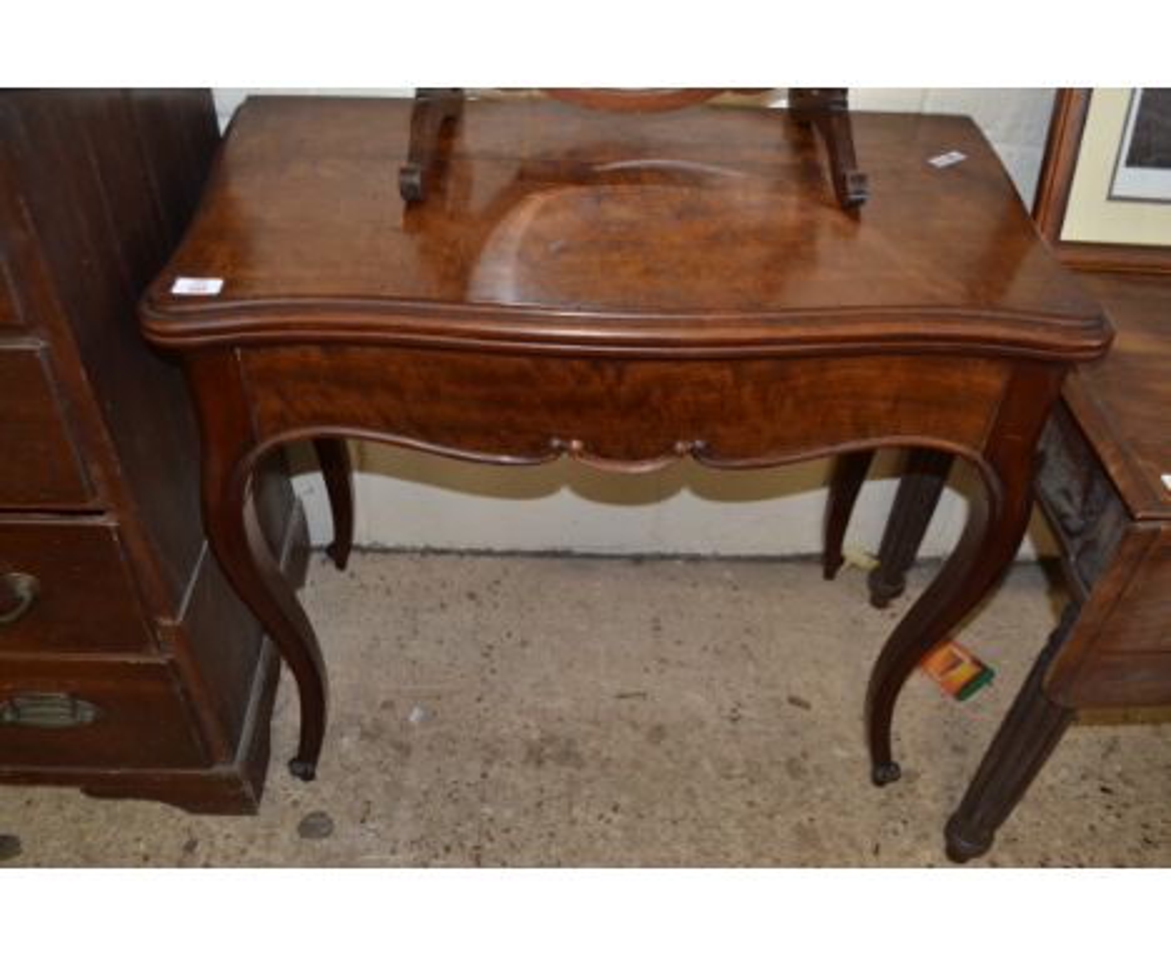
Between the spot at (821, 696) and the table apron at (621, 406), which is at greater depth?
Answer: That's the spot at (821, 696).
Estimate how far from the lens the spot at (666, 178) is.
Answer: About 1.62 metres from the camera.
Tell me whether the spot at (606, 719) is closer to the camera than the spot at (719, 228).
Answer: no
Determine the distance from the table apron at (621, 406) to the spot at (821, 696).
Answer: About 0.78 metres.
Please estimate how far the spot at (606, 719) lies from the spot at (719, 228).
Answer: Estimated: 0.79 metres.
